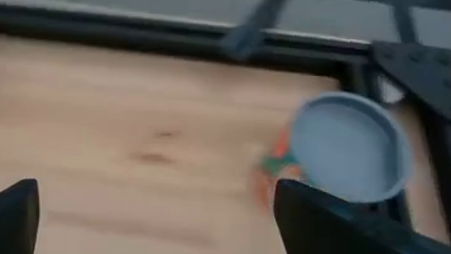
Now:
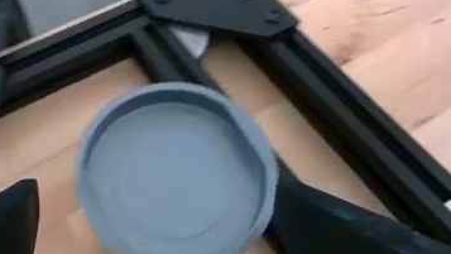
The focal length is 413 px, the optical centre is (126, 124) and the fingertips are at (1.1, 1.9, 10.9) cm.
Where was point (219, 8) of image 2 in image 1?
[423, 81]
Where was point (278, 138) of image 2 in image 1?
[412, 185]
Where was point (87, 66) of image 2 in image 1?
[307, 67]
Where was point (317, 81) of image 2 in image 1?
out of view
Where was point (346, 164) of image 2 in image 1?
[447, 231]
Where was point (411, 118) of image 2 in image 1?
out of view
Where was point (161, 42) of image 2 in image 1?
[367, 80]
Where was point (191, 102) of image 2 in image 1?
[377, 122]
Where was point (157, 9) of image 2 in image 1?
[380, 59]
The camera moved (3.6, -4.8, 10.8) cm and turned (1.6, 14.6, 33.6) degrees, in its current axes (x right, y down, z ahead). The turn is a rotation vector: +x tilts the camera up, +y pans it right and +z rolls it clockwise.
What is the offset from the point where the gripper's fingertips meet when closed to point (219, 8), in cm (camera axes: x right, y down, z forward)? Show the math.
Same point in image 1: (423, 81)
Lens distortion: small, but there's too little parallax to triangulate reliably
Estimated depth ≈ 20.6 cm
Right of the camera = (x - centre x) × depth / focal length = (219 - 126) × 20.6 / 413 = 4.6 cm
Down from the camera = (y - centre y) × depth / focal length = (8 - 124) × 20.6 / 413 = -5.8 cm
From the fingertips = (right, down, depth) - fingertips = (4.6, -5.8, 20.6) - (1.1, 1.9, 10.9) = (3.5, -7.7, 9.7) cm
Would the fingertips close on that exact spot? no
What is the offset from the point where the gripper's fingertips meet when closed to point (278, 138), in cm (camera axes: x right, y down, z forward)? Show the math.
Same point in image 1: (412, 185)
Lens distortion: small
Corrected for the turn = (412, 185) rotated by (-1.6, -14.6, -33.6) degrees = (273, 68)
Parallax in y = 68 - 138 = -70 px
Pixels from centre = 68 - 124 = -56 px
Depth = (focal length × move down - pixels from centre × move ahead) / parallax = (413 × (-4.8) - (-56) × 10.8) / (-70) = (-1982.4 - (-604.8)) / (-70) = -1377.6 / (-70) = 19.7 cm
Right of the camera = (x - centre x) × depth / focal length = (278 - 126) × 19.7 / 413 = 7.3 cm
Down from the camera = (y - centre y) × depth / focal length = (138 - 124) × 19.7 / 413 = 0.7 cm
From the fingertips = (right, down, depth) - fingertips = (7.3, 0.7, 19.7) - (1.1, 1.9, 10.9) = (6.2, -1.2, 8.8) cm
Would the fingertips close on that exact spot? no
